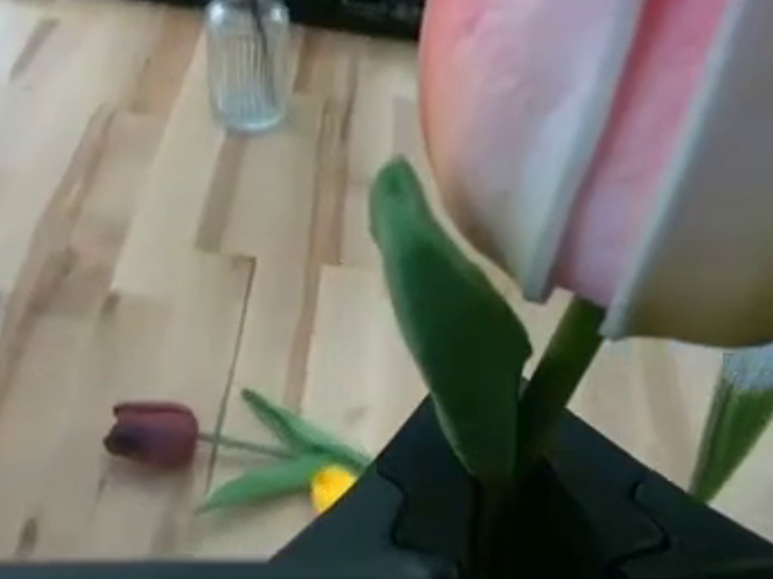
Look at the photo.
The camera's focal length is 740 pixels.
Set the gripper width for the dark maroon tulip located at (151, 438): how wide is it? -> 0.045 meters
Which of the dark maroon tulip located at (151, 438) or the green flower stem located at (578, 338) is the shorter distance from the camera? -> The green flower stem is closer.
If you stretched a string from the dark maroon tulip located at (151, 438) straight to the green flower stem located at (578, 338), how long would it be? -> I get 0.371 meters.
